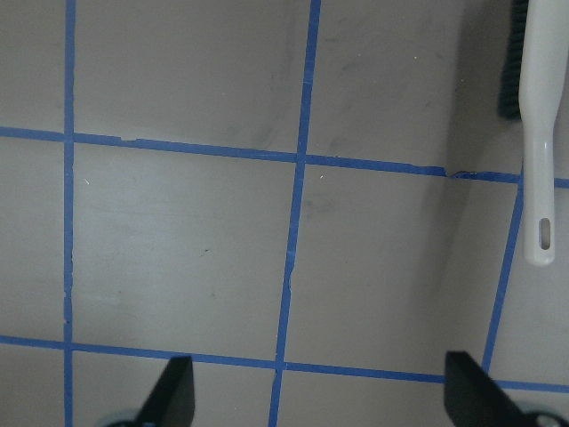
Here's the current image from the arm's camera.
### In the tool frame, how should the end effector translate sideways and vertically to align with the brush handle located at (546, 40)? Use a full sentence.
Aligning the claw with the brush handle located at (546, 40) in the end effector's frame takes 8.4 inches to the right and 7.4 inches up.

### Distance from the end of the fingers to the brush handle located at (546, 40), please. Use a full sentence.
Right now, the brush handle located at (546, 40) is 14.1 inches from the gripper tips.

